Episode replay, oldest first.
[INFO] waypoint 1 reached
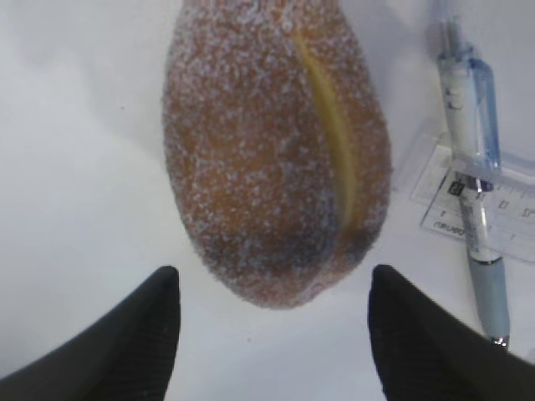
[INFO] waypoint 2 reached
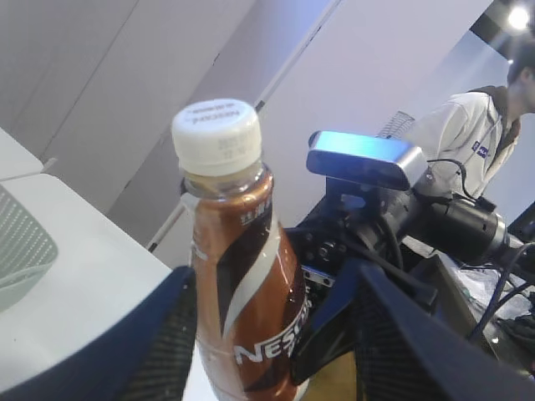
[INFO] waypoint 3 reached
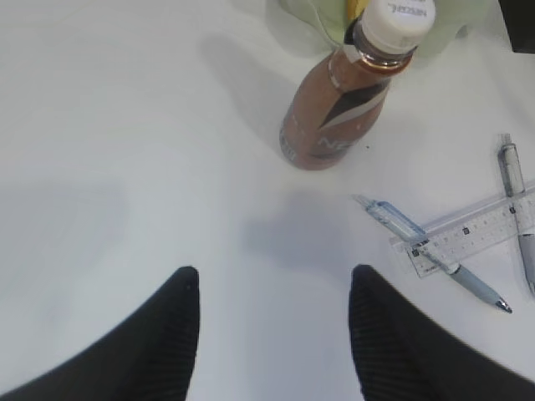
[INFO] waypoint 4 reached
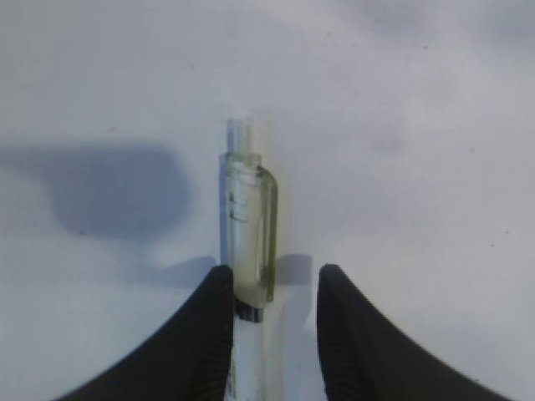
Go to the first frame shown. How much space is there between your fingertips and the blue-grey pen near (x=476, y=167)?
9 centimetres, roughly.

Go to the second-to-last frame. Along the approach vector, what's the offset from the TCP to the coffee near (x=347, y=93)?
About 14 centimetres.

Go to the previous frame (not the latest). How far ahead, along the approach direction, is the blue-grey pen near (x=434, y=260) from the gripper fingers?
Approximately 18 centimetres.

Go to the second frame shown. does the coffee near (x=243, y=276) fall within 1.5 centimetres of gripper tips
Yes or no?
No.

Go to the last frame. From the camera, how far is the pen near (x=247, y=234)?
Depth: 12 centimetres.

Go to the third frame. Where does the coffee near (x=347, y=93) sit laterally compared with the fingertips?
Roughly 4 centimetres to the right for the coffee near (x=347, y=93).

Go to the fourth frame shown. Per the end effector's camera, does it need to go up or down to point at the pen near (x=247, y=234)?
Should be up.

